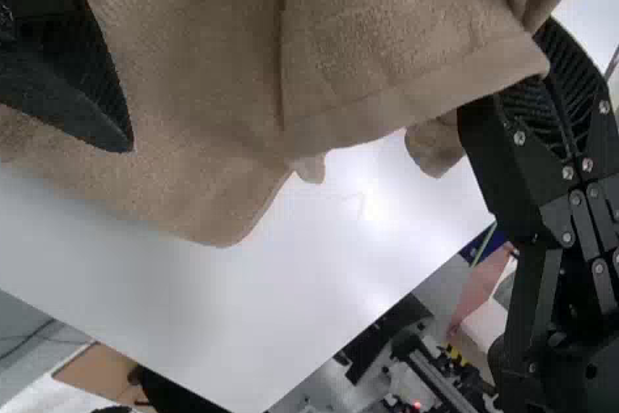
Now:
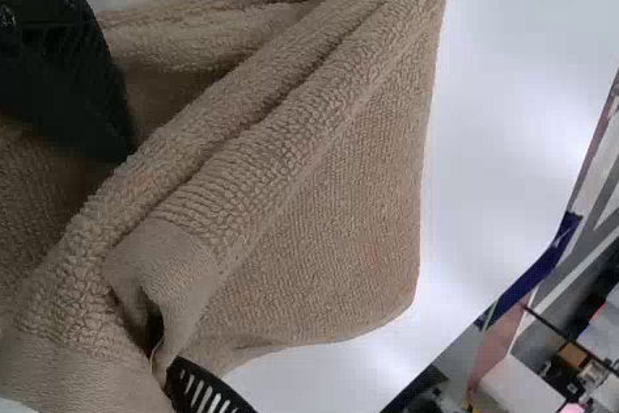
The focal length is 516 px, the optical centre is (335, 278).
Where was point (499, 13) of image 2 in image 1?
out of view
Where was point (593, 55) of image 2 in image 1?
out of view
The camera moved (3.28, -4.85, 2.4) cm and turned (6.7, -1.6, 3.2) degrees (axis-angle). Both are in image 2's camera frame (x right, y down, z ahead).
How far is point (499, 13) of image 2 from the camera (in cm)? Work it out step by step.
In image 1: out of view, so can't triangulate
Depth by eye ≈ 30.6 cm
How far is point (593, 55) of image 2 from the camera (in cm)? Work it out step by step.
In image 1: out of view, so can't triangulate
Depth by eye ≈ 43.3 cm
